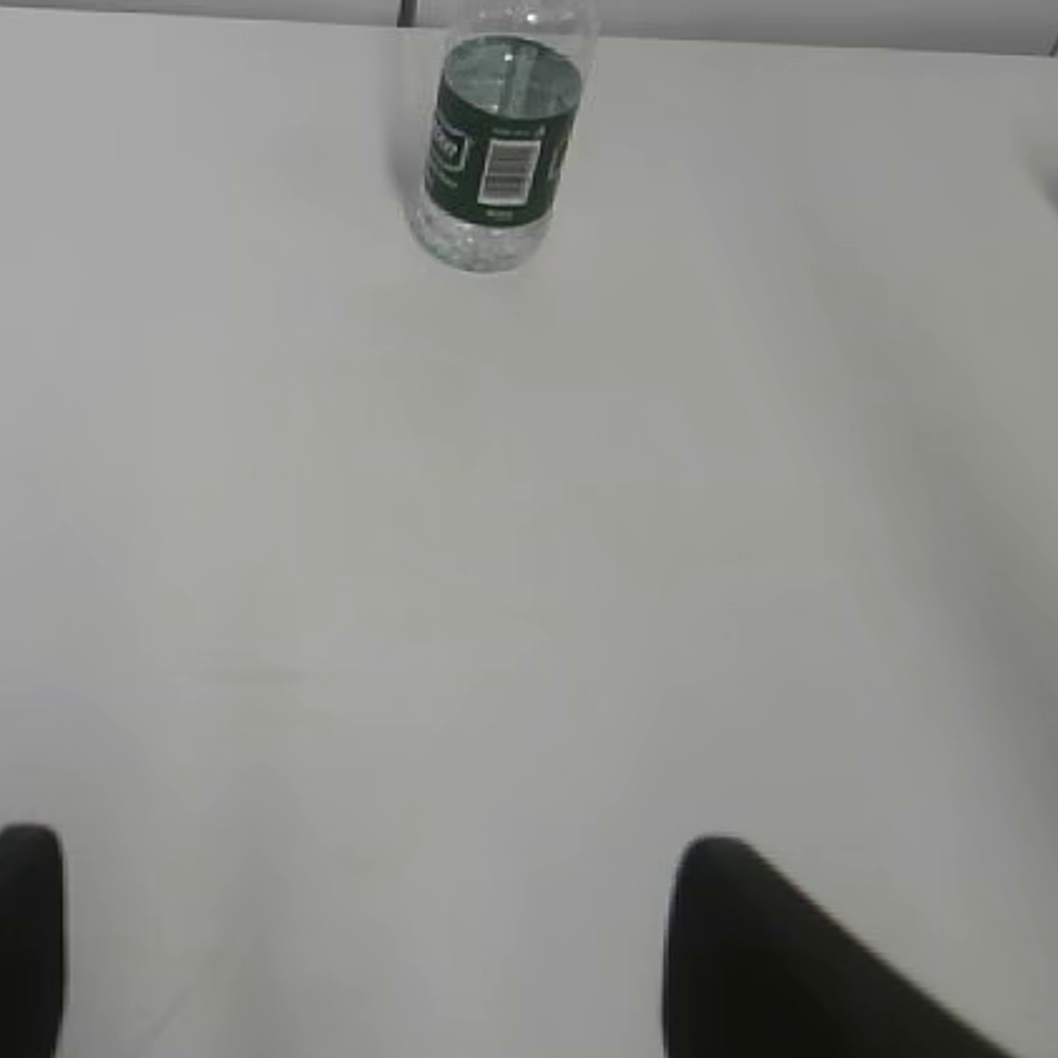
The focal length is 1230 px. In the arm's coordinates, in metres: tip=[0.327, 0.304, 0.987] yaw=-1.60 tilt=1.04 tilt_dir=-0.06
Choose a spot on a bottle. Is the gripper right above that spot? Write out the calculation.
Bottle: pixel (506, 139)
Going straight down, the gripper lands: below the picture
Error right in the picture ≈ 0.064 m
Error up in the picture ≈ 0.391 m
Picture right, in the arm's axes = (cos(yaw), sin(yaw)) = (cos(-1.60), sin(-1.60)) = (-0.029, -1.000)
Picture up, in the arm's axes = (-sin(yaw), cos(yaw)) = (1.000, -0.029)
Move = error right × picture right + error up × picture up = 0.064 × (-0.029, -1.000) + 0.391 × (1.000, -0.029) = (0.389, -0.075) m
Target = tip + move = (0.327, 0.304) + (0.389, -0.075) = (0.716, 0.229) m
Distance to move = √(0.389² + (-0.075)²) = 0.396 m
Lined up (within 0.02 m)? 0.396 ≥ 0.02, so no
